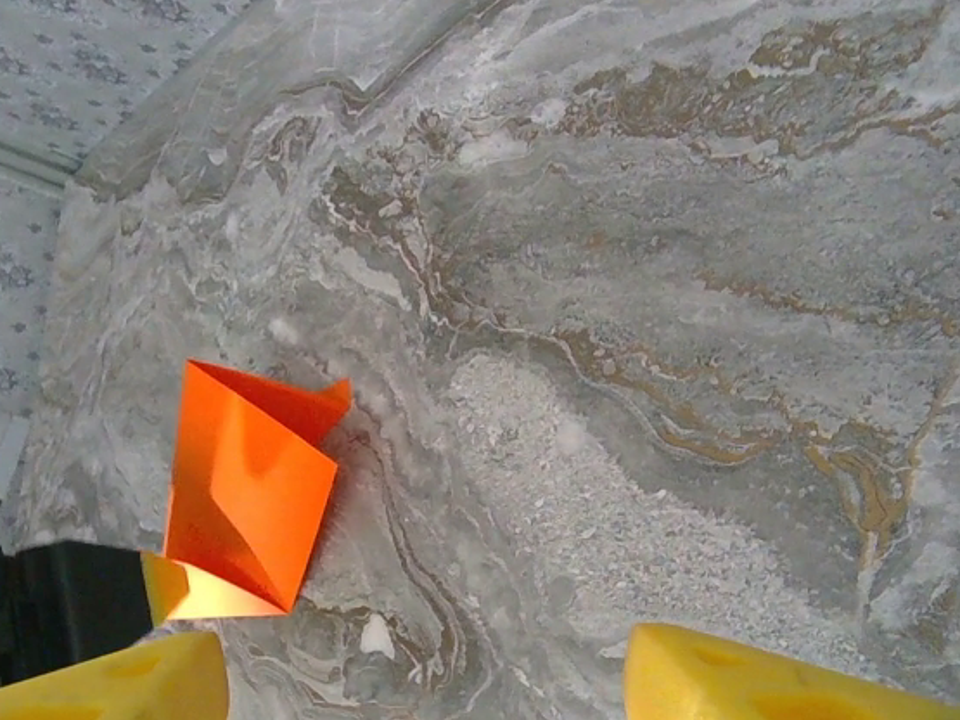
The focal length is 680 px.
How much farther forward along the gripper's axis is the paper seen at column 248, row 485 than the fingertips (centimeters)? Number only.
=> 21.2
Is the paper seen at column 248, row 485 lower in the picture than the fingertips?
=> no
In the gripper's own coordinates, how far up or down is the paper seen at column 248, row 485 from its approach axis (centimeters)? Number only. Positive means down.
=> 10.3
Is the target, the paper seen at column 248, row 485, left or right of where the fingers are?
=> left
